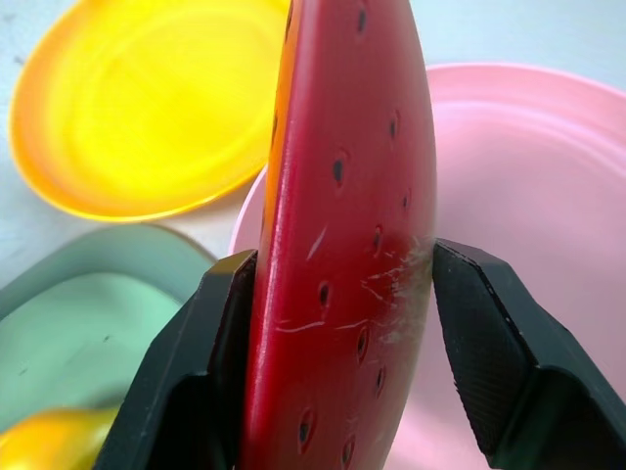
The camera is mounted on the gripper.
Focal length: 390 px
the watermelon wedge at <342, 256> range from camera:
2.8 inches
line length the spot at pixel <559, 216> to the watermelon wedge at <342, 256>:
5.3 inches
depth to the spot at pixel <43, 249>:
8.5 inches
